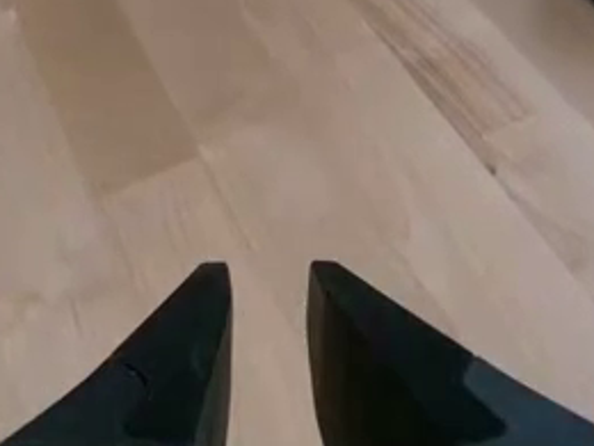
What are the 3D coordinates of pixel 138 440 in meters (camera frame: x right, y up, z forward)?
(-0.013, -0.017, 0.059)

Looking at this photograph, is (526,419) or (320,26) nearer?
(526,419)

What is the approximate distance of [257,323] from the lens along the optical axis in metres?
0.256

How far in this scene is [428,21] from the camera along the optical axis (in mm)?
329

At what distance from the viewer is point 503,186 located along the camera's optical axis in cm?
28.5

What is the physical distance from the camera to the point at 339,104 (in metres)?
0.305

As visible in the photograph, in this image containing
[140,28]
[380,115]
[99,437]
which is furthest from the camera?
[140,28]

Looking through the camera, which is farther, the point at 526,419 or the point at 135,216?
the point at 135,216

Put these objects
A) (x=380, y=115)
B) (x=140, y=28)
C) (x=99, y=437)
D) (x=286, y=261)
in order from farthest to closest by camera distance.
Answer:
(x=140, y=28)
(x=380, y=115)
(x=286, y=261)
(x=99, y=437)

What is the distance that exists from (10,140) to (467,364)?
260 millimetres

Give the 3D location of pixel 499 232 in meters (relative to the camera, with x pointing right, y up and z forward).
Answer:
(0.070, -0.003, 0.275)

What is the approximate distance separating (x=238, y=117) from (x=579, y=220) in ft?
0.432

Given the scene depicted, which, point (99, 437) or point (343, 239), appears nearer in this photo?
point (99, 437)

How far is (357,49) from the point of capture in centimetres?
32.0

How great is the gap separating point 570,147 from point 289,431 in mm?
152

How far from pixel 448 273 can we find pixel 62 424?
0.218 m

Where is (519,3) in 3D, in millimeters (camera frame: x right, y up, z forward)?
(97, 97, 335)

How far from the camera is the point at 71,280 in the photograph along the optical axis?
263mm

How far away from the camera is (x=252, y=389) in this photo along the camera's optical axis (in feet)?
0.800

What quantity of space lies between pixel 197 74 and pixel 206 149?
0.040 m

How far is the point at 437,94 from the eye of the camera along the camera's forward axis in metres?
0.308

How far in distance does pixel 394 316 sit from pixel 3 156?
0.242 meters

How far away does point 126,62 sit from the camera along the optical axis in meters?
0.315
